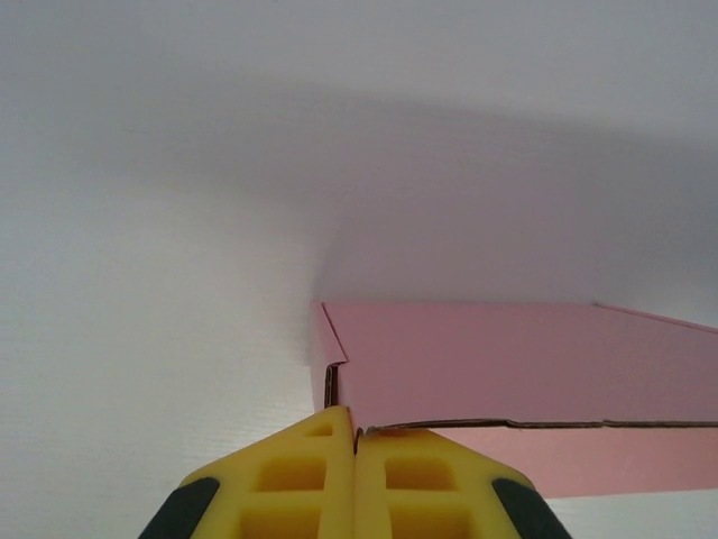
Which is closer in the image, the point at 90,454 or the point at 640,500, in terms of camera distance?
the point at 90,454

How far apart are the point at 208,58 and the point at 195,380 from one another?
153 millimetres

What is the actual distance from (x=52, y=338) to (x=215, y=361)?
77mm

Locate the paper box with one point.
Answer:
[505, 359]

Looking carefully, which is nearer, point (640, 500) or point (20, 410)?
point (20, 410)

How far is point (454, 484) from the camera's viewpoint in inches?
2.56

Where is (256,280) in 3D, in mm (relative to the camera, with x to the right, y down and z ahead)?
(-48, 5, 214)

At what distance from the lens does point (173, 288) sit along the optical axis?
0.690 feet

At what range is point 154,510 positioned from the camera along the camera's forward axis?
0.716ft

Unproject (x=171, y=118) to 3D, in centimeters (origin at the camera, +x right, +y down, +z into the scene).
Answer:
(-8.6, -7.0, 20.4)

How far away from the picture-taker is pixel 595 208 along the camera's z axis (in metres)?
0.23

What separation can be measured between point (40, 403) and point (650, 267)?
316mm

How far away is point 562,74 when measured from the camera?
220mm

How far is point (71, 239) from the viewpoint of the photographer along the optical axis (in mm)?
204

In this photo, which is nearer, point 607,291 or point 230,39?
point 230,39

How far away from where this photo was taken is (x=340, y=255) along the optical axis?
0.710 feet

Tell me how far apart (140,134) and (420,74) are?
136mm

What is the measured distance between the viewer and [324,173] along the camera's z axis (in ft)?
0.70
